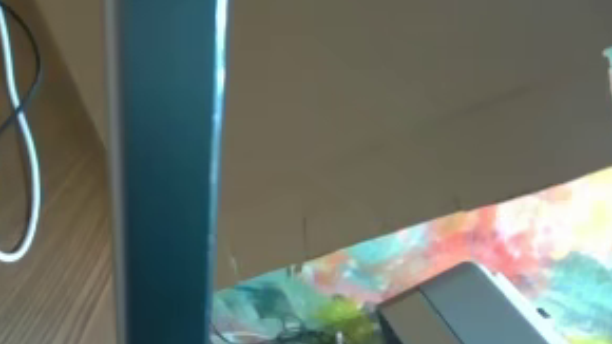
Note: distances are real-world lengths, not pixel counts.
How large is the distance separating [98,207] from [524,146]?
564 millimetres

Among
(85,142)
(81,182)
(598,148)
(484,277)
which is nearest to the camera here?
(484,277)

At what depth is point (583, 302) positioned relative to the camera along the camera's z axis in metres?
2.660

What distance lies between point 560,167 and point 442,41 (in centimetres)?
23.4

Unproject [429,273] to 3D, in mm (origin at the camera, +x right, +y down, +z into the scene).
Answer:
(429, 370, 2608)

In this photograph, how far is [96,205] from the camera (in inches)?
33.91

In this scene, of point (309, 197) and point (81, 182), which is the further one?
point (309, 197)

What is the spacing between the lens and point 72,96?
2.976ft

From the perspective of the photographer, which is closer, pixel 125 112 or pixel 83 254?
pixel 125 112

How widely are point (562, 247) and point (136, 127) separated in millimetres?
2698

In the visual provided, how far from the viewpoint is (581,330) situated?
8.864 ft

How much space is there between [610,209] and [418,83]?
6.081 feet

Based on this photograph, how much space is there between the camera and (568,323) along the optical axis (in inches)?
105.95

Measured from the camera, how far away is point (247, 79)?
92.0cm

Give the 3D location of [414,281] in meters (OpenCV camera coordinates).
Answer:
(0.379, 0.403, 2.615)

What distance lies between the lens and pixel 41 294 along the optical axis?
2.179ft

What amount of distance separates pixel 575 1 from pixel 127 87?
36.76 inches

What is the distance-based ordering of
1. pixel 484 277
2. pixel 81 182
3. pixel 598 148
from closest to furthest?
pixel 484 277 → pixel 81 182 → pixel 598 148

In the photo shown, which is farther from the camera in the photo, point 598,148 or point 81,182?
point 598,148

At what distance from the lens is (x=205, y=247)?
0.061m

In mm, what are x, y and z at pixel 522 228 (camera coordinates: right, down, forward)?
(729, 201, 2563)

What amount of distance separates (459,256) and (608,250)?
493mm

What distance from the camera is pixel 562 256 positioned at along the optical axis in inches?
102.31
